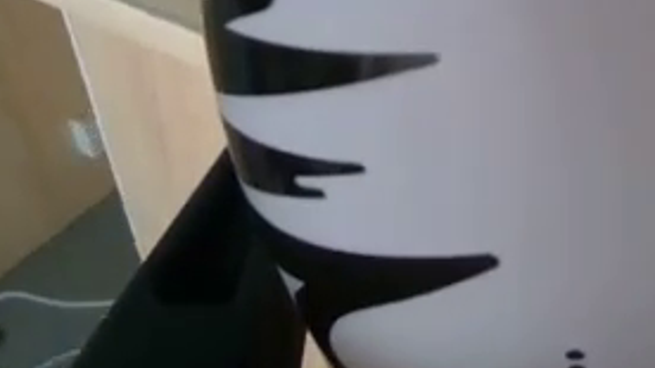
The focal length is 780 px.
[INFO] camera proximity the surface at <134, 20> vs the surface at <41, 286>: the surface at <134, 20>
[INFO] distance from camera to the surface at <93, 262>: 1.50 m
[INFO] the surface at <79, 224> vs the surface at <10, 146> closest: the surface at <10, 146>
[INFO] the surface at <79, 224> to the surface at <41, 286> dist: 0.13 m
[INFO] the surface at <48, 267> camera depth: 1.51 m
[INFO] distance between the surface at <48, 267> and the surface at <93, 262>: 0.08 m
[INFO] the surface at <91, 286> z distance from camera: 1.47 m
